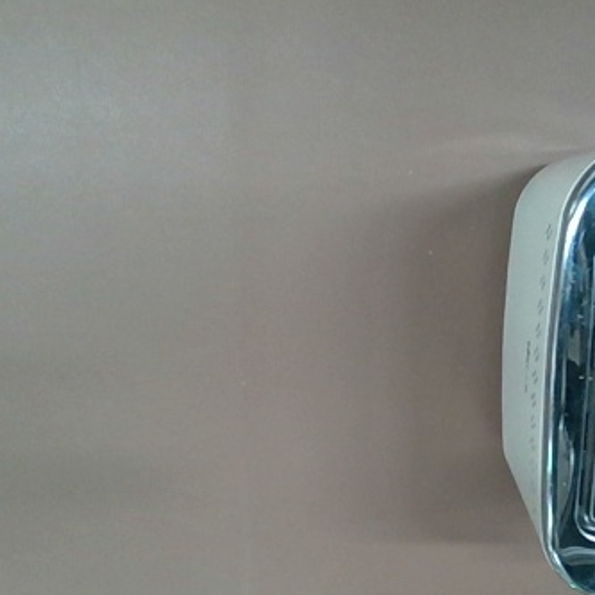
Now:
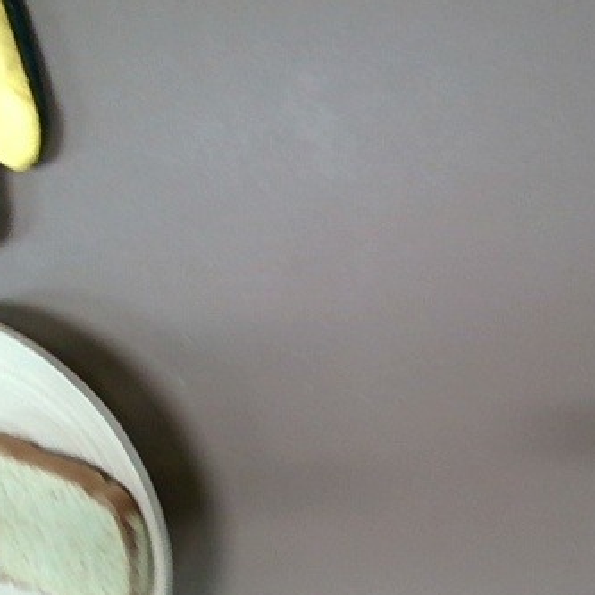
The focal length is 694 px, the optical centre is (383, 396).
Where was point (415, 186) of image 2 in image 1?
[26, 115]
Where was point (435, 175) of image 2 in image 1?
[40, 110]
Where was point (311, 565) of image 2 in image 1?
out of view
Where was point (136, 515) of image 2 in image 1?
out of view
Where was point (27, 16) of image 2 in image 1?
out of view
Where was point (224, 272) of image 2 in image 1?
out of view
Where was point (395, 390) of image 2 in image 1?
[1, 267]
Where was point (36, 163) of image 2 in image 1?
out of view
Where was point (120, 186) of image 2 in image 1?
out of view
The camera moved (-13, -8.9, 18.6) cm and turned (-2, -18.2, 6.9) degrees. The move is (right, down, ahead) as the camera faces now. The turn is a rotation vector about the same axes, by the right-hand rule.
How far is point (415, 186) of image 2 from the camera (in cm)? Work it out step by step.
In image 1: (26, 115)
Lens distortion: small
Corrected for the turn = (26, 115) rotated by (2, 18.2, -6.9) degrees = (241, 147)
Shift in x = 241 − 415 = -174 px
Pixels from centre = 241 − 383 = -142 px
Depth = (focal length × move right − pixels from centre × move ahead) ÷ shift = (694 × (-13) − (-142) × 18.6) ÷ (-174) = (-9022 − (-2641.2)) ÷ (-174) = -6380.8 ÷ (-174) = 36.7 cm
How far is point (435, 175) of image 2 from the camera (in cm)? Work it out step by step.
In image 1: (40, 110)
Lens distortion: small
Corrected for the turn = (40, 110) rotated by (2, 18.2, -6.9) degrees = (252, 139)
Shift in x = 252 − 435 = -183 px
Pixels from centre = 252 − 383 = -131 px
Depth = (focal length × move right − pixels from centre × move ahead) ÷ shift = (694 × (-13) − (-131) × 18.6) ÷ (-183) = (-9022 − (-2436.6)) ÷ (-183) = -6585.4 ÷ (-183) = 36.0 cm
